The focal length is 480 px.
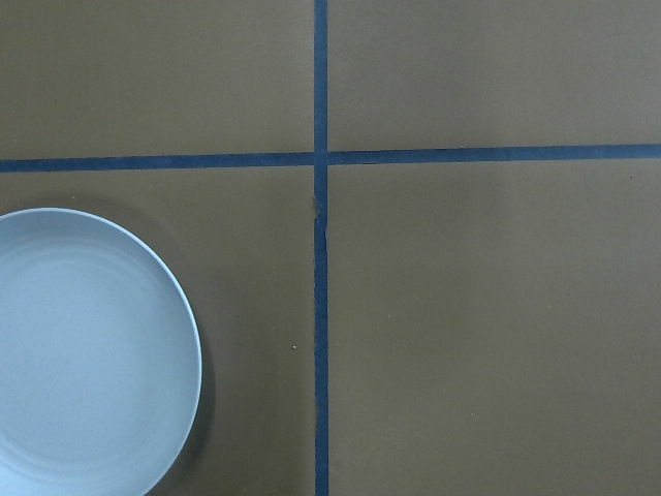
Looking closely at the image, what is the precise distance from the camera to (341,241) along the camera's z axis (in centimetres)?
36.0

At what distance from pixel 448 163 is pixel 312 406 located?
208mm

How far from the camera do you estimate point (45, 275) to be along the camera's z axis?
368 mm

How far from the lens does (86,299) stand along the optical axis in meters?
0.37

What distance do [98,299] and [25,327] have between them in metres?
0.06

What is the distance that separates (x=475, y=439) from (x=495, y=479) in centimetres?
3.2

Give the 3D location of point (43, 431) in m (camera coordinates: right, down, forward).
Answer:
(-0.221, 0.142, 0.366)

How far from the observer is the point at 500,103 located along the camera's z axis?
0.35m

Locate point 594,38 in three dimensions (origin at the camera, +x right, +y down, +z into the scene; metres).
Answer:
(0.195, -0.154, 0.353)

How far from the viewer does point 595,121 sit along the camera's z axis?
1.151 feet

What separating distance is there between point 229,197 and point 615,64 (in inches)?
11.94

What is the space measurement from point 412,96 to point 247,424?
0.28m

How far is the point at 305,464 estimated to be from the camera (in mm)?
357

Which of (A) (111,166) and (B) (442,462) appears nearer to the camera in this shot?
(B) (442,462)

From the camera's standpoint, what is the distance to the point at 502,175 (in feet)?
1.16

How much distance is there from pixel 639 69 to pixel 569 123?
0.07 m

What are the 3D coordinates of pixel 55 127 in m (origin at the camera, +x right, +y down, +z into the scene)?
(-0.218, -0.094, 0.376)

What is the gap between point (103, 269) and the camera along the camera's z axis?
1.199 feet

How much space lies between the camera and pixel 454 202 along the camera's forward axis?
1.165 ft

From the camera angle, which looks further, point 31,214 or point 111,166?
point 111,166
